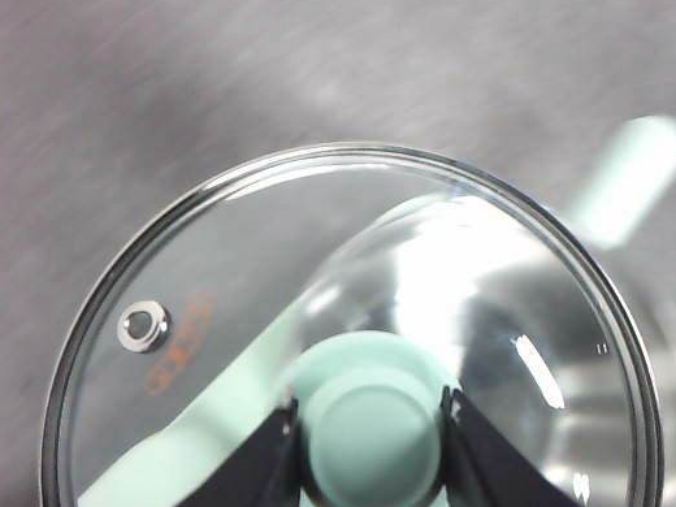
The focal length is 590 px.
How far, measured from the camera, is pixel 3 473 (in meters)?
0.340

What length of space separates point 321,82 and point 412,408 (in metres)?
0.336

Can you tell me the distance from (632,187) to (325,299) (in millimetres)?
167

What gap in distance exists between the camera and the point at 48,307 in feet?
1.198

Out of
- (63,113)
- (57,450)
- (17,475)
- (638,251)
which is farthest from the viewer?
(63,113)

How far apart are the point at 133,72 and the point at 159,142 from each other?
0.055 m

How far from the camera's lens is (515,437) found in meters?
0.163

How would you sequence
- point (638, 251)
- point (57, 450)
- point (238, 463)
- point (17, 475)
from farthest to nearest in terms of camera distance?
point (638, 251)
point (17, 475)
point (57, 450)
point (238, 463)

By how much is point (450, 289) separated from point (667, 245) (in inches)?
10.81

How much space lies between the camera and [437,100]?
1.323 ft

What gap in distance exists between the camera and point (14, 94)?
40.7 cm

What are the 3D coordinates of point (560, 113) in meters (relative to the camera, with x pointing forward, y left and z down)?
(0.400, -0.153, -0.096)

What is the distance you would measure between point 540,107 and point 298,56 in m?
0.169

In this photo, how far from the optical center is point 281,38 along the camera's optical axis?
41.6 centimetres

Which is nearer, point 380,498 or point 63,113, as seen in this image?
point 380,498

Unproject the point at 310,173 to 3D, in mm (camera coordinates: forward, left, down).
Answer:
(181, 8, -24)

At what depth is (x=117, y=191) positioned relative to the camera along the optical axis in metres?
0.385

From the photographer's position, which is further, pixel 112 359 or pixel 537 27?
pixel 537 27

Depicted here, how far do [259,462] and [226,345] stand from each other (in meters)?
0.092

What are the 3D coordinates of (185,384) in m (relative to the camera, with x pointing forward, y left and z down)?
(0.181, 0.046, 0.040)

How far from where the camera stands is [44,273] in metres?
0.371

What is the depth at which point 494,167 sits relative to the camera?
0.390 metres

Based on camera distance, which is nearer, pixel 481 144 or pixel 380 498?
pixel 380 498
